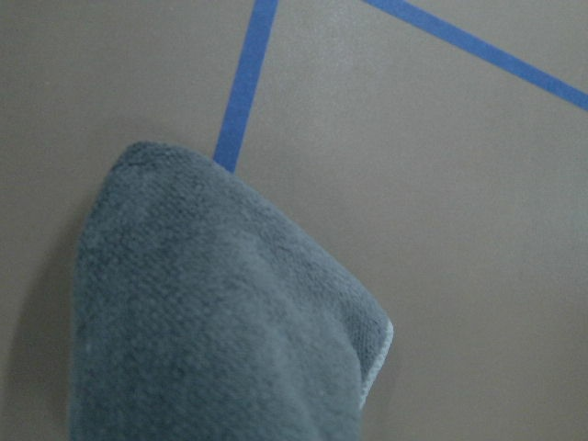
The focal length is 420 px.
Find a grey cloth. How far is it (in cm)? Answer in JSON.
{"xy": [221, 328], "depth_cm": 11.9}
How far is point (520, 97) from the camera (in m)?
0.235
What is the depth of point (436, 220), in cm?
21.2
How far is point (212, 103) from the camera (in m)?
0.174
